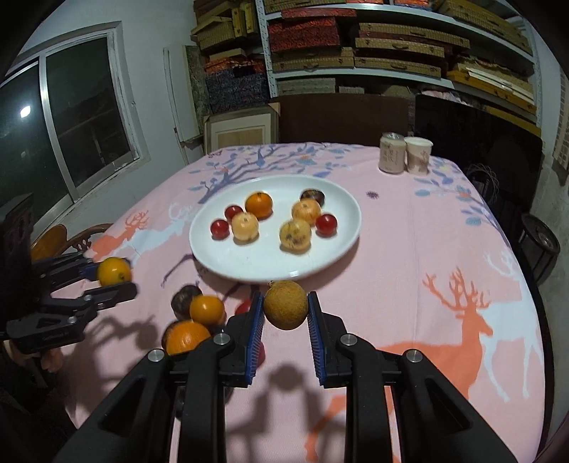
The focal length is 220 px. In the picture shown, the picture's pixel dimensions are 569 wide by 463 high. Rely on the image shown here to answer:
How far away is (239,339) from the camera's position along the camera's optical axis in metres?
0.081

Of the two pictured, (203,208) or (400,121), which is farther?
(400,121)

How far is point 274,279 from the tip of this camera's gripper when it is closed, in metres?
0.096

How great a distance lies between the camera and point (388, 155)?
0.441 metres

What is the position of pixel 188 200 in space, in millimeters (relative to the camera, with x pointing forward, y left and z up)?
(468, 228, 99)

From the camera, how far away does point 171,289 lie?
27.1 centimetres

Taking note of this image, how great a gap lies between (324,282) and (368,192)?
0.243m

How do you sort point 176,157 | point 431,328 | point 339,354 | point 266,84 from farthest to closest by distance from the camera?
point 176,157 > point 266,84 > point 431,328 > point 339,354

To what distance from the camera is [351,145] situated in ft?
2.026

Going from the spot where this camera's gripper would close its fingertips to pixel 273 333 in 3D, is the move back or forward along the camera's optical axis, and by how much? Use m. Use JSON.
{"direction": "forward", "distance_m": 0.085}

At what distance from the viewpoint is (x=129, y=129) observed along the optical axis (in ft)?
3.476

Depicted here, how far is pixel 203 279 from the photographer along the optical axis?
28.2cm

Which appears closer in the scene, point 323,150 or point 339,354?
point 339,354

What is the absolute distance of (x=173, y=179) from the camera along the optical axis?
1.913 ft

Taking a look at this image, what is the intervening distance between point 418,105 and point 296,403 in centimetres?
134.4

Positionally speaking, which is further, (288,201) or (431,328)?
(288,201)

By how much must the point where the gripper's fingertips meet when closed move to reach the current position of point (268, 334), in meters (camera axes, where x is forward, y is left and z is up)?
(0.084, 0.020, -0.059)

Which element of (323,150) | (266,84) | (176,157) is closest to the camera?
(323,150)

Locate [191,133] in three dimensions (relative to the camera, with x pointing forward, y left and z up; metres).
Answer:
(1.471, 0.757, 0.868)

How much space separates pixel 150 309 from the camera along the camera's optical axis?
0.810 ft

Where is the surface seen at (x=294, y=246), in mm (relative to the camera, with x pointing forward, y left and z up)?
(281, -10, -5)

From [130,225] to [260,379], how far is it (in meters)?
0.441

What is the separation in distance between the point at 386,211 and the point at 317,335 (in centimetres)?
32.6

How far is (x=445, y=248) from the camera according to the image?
26.1 centimetres

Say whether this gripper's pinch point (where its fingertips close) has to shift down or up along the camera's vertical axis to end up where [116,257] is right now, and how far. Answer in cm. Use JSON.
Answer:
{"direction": "up", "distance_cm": 2.3}

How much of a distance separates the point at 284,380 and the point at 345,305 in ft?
0.338

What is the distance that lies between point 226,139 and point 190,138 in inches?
12.46
